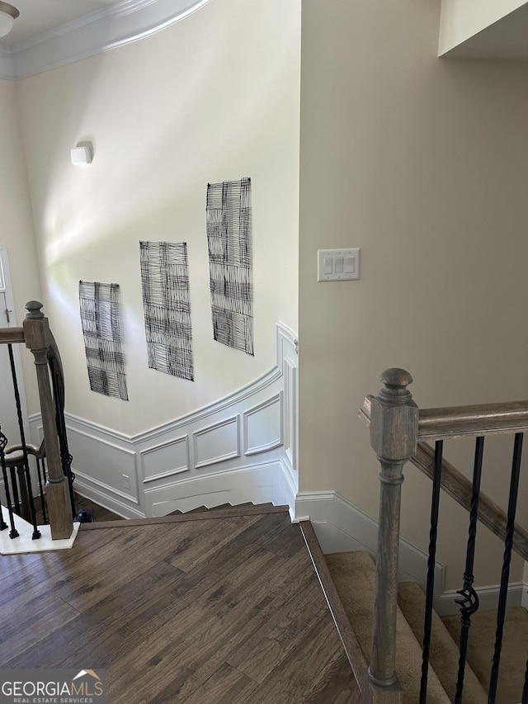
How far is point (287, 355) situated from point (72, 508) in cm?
121

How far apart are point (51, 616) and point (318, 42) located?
2.28m

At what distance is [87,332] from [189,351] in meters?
1.32

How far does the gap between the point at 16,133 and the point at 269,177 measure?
3.06m

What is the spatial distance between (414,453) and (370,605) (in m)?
1.17

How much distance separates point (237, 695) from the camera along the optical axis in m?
1.70

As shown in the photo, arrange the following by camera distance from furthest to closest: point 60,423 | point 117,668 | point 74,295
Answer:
point 74,295 → point 60,423 → point 117,668

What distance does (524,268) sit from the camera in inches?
95.3

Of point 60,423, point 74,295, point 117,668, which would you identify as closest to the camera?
point 117,668

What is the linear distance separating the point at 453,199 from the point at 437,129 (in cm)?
28

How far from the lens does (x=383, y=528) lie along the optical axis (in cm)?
138

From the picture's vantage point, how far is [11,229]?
480cm

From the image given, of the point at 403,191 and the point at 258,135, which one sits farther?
the point at 258,135

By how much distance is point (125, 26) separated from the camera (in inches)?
148

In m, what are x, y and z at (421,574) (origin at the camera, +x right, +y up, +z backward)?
(0.76, -1.06, -2.72)

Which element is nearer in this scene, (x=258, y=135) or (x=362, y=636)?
(x=362, y=636)

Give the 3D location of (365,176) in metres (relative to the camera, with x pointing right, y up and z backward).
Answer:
(0.40, 0.69, -2.22)

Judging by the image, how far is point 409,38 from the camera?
212cm

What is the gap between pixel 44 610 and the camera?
2051mm

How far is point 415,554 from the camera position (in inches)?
105

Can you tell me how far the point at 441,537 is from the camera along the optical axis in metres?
2.73

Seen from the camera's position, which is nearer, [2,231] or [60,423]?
[60,423]

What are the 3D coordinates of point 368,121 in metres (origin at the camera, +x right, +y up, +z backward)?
(0.40, 0.88, -2.18)
